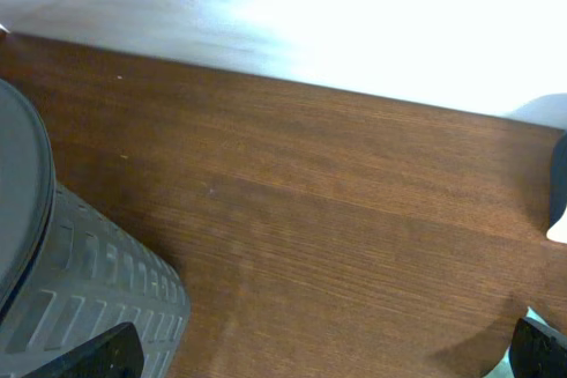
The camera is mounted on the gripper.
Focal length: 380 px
The approach depth from the fingertips to the grey basket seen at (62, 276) is about 7.8cm.
